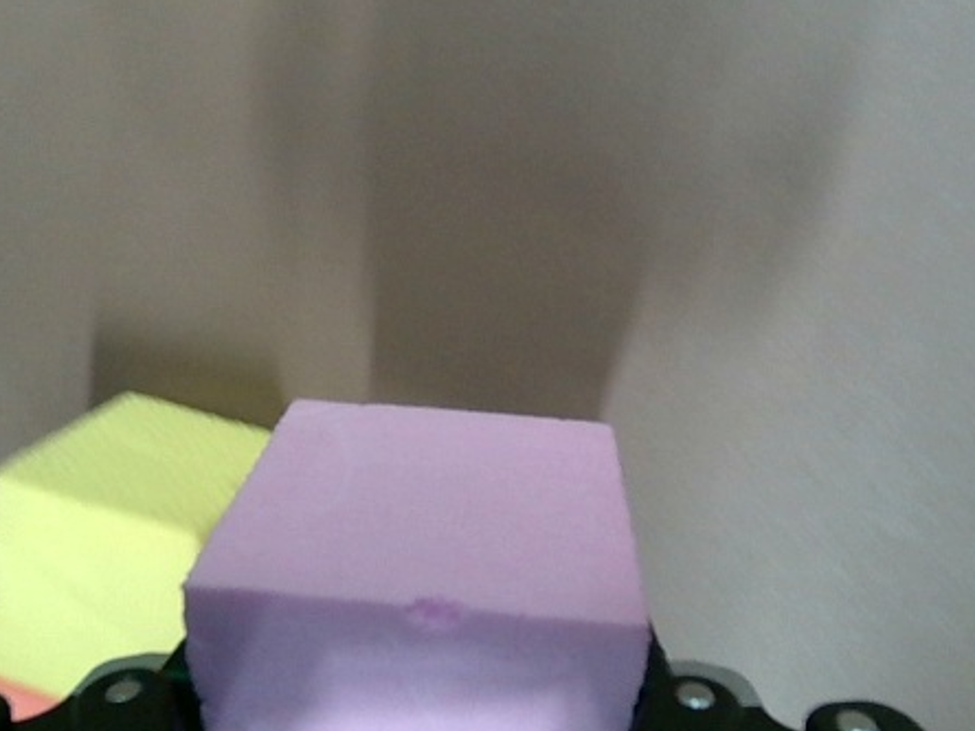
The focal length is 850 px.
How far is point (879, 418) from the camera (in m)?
0.204
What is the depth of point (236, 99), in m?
0.234
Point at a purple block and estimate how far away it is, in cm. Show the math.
Position in the image: (420, 613)
Edges: (187, 617), (646, 617)
Span in pixels = 646 - 187 = 459 px
True span ≈ 6.1 cm
Depth = focal length × true span / span in pixels = 850 × 6.1 / 459 = 11.3 cm
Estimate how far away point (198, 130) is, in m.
0.239
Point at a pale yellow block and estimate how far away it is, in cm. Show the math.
Position in the image: (102, 514)
Edges: (32, 685), (155, 398)
Span in pixels = √((155 - 32)² + (685 - 398)²) = 312 px
True span ≈ 8.3 cm
Depth = focal length × true span / span in pixels = 850 × 8.3 / 312 = 22.6 cm
